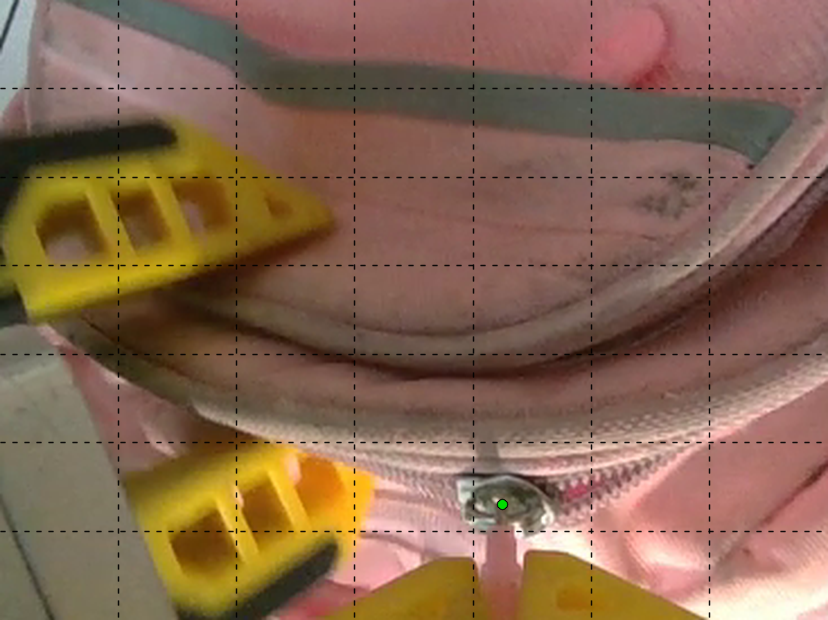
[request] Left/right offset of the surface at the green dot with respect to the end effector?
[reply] 0.001 meters to the right.
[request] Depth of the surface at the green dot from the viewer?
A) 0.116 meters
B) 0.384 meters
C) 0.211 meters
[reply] A
